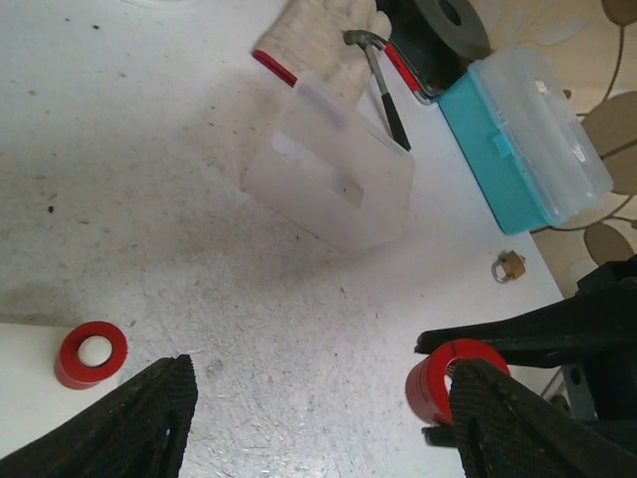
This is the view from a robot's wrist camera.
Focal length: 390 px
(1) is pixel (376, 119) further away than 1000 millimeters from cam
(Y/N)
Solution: N
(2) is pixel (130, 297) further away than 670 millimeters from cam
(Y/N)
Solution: N
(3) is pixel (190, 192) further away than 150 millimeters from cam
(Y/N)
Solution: Y
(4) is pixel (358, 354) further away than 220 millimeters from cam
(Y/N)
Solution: Y
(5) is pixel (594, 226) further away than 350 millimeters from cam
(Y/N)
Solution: Y
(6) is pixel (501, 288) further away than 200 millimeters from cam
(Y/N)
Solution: Y
